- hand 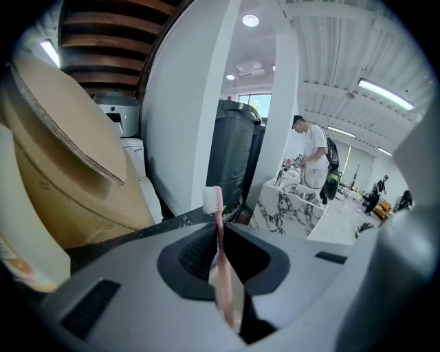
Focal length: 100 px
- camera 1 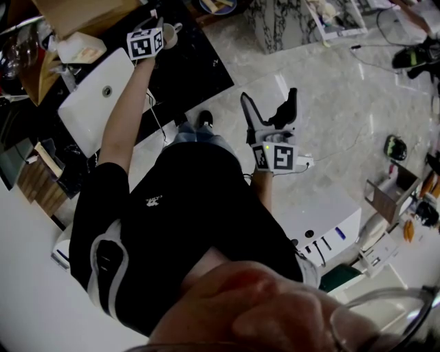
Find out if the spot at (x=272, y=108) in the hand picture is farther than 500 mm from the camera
Yes
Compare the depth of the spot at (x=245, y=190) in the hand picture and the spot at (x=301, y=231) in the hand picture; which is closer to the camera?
spot at (x=301, y=231) in the hand picture
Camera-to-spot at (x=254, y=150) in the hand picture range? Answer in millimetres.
1264
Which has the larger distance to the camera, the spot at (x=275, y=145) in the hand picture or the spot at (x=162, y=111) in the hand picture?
spot at (x=275, y=145) in the hand picture
